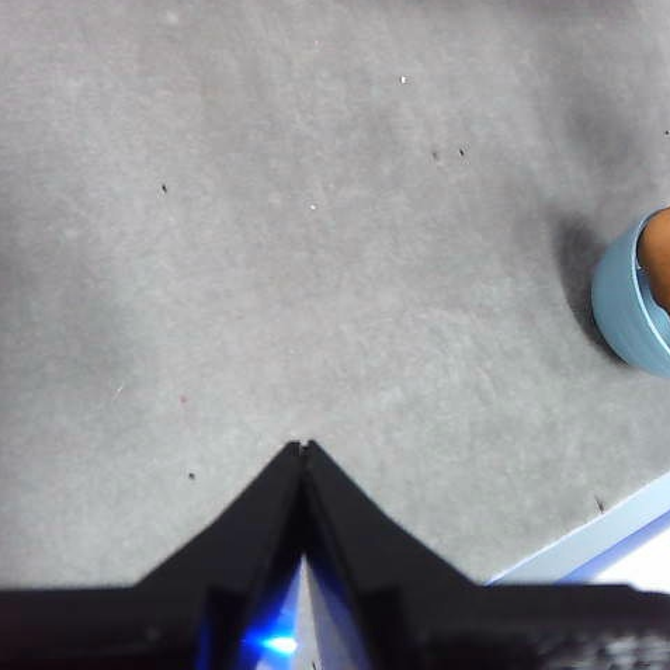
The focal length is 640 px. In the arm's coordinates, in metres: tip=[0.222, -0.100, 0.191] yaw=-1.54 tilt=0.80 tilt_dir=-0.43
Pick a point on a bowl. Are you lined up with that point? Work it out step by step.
Bowl: pixel (625, 297)
Where the gripper would land, going straight down: (130, 531)
Gap right in the picture ≈ 0.294 m
Gap up in the picture ≈ 0.146 m
Picture right, in the arm's axes = (cos(yaw), sin(yaw)) = (cos(-1.54), sin(-1.54)) = (0.031, -1.000)
Picture up, in the arm's axes = (-sin(yaw), cos(yaw)) = (1.000, 0.031)
Move = gap right × picture right + gap up × picture up = 0.294 × (0.031, -1.000) + 0.146 × (1.000, 0.031) = (0.155, -0.289) m
New position = tip + move = (0.222, -0.100) + (0.155, -0.289) = (0.377, -0.389) m
Length of the move = √(0.155² + (-0.289)²) = 0.328 m
Lined up (within 0.02 m)? 0.328 ≥ 0.02, so no
